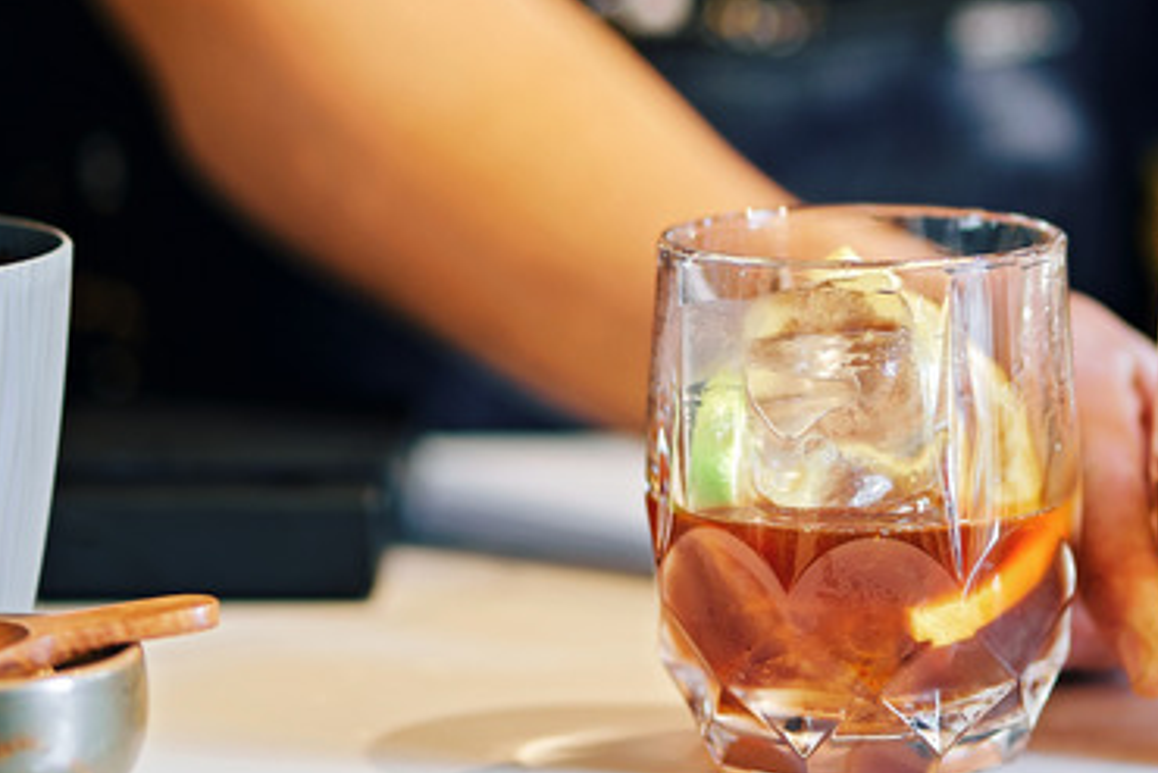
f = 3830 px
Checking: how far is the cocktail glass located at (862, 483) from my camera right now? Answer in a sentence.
The cocktail glass located at (862, 483) sits about 26.6 inches away.
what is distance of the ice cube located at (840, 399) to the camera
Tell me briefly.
Roughly 26.6 inches from the viewpoint.
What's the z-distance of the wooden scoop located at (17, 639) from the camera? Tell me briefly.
About 25.8 inches.
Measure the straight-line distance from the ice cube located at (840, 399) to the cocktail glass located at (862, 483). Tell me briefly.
Just about 0.6 inches.
